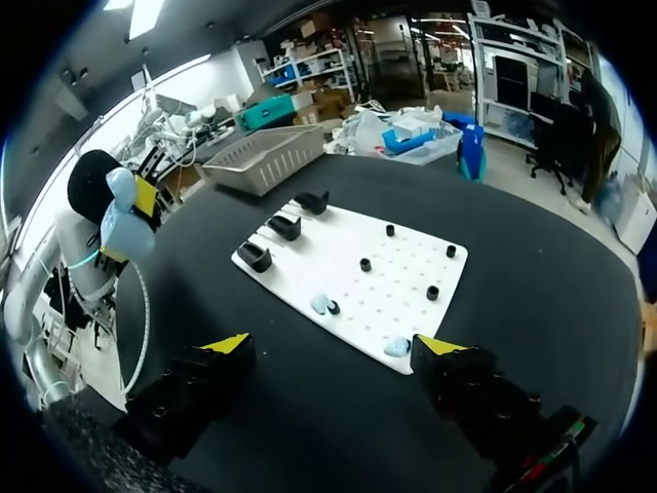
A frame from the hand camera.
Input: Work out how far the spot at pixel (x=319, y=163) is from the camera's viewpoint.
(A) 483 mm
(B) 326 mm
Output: (A) 483 mm
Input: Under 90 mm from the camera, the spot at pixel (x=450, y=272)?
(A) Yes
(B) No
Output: (B) No
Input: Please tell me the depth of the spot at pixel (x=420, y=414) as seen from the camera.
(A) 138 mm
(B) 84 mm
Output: (A) 138 mm
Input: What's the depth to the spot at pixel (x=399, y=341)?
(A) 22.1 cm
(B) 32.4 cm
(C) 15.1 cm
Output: (C) 15.1 cm
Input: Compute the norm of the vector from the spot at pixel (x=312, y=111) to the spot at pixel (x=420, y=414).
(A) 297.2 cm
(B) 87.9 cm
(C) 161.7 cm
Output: (A) 297.2 cm
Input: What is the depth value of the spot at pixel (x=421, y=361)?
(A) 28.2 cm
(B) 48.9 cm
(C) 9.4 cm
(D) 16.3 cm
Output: (C) 9.4 cm
